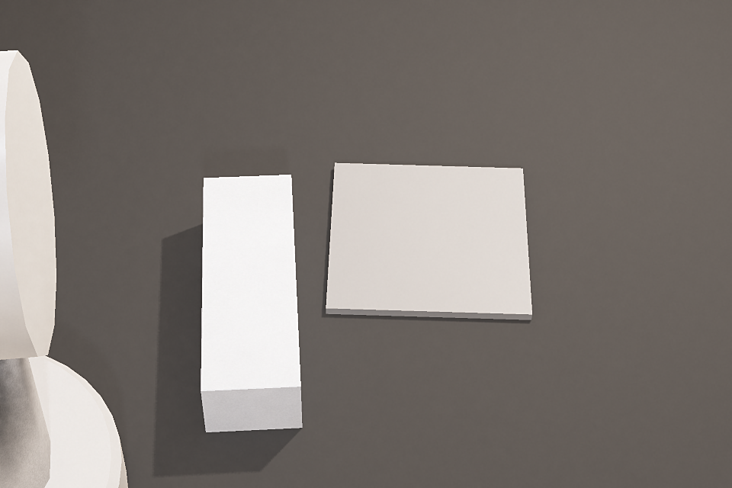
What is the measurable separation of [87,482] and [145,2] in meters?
0.370

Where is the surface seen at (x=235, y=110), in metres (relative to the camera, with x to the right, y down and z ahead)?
(-0.075, -0.076, 0.818)

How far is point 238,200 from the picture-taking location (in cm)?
72.4

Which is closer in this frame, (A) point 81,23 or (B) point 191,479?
(B) point 191,479

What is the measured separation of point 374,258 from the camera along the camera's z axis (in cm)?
73.8

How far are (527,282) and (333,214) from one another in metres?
0.109

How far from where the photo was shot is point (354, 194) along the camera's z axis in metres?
0.768

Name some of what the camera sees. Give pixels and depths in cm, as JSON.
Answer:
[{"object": "tile", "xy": [428, 242], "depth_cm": 74.6}]

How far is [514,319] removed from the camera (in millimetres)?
717

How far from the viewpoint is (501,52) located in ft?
2.804

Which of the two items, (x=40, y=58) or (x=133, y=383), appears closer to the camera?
(x=133, y=383)

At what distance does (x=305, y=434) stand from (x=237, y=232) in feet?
0.357

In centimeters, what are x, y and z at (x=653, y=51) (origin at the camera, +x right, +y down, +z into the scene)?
(17.3, -11.5, 85.7)

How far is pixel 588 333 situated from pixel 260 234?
0.170 metres

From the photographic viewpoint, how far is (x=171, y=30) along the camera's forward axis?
0.864m

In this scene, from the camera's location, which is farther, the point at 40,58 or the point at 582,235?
the point at 40,58

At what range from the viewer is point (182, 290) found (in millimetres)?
728

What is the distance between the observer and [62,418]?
0.632 m
